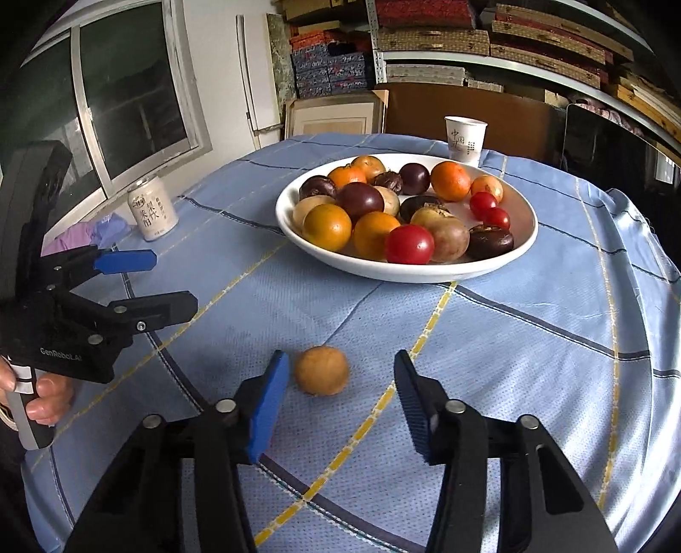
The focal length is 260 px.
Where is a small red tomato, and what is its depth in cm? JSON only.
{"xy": [410, 244], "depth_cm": 15.1}
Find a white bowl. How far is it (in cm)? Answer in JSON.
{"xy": [521, 214], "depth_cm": 20.4}
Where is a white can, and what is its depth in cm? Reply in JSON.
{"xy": [150, 204], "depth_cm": 27.6}
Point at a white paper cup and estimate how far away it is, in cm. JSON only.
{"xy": [464, 133], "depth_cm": 32.5}
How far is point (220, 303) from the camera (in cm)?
20.0
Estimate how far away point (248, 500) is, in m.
0.094
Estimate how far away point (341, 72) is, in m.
1.109
